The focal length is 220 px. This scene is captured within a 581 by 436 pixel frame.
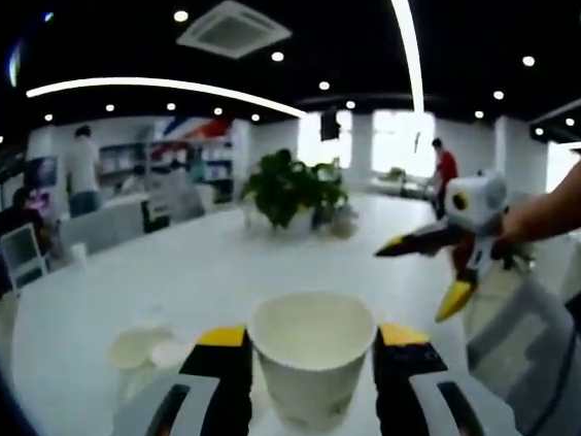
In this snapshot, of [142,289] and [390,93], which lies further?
[390,93]

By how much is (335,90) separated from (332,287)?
4.872 m

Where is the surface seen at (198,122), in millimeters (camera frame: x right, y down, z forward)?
(-2381, -2468, 4892)

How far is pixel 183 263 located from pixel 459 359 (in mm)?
721

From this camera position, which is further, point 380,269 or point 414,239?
point 380,269

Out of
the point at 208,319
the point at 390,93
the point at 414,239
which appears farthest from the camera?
the point at 390,93

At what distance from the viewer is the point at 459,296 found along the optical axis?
0.176 metres

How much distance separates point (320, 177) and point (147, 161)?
15.615 feet

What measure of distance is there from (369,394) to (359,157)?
17.482ft

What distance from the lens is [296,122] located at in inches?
225.40

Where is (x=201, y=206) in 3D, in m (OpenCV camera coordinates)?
(-0.804, -0.110, 1.865)

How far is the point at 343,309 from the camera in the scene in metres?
0.109

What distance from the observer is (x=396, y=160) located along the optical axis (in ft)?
14.852

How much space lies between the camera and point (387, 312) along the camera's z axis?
37.2cm

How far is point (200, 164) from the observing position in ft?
12.215

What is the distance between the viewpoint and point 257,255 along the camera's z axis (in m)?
0.671

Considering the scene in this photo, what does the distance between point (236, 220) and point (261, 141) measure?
19.286 ft

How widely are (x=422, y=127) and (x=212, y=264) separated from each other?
17.011ft

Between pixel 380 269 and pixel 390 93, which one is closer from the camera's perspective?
pixel 380 269

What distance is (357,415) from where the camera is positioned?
0.175m

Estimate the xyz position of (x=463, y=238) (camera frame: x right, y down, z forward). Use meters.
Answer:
(0.266, 0.027, 0.261)

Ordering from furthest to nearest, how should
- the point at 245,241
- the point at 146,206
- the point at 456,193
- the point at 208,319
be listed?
1. the point at 146,206
2. the point at 245,241
3. the point at 208,319
4. the point at 456,193

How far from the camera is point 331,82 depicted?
13.148 feet
